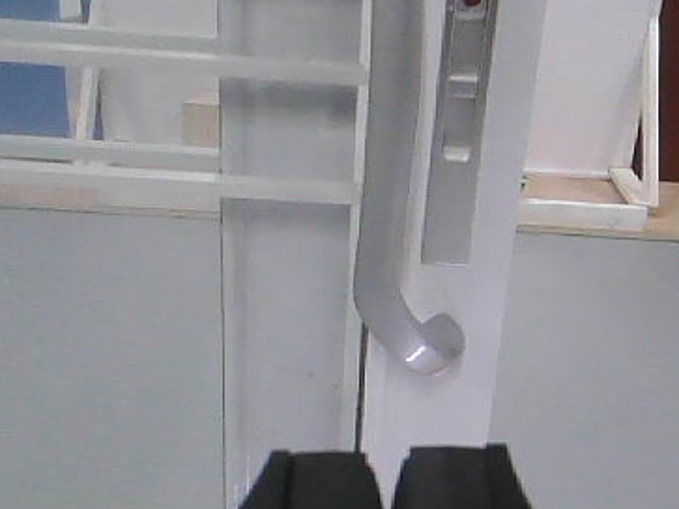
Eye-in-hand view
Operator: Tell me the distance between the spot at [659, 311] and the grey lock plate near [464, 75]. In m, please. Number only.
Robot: 1.942
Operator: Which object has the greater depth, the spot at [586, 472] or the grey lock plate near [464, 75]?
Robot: spot at [586, 472]
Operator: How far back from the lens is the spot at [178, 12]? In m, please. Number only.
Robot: 0.500
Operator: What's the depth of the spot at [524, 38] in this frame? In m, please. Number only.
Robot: 0.472
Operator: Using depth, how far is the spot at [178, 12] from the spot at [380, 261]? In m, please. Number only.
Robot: 0.170
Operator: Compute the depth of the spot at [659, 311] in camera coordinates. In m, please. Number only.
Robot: 2.268
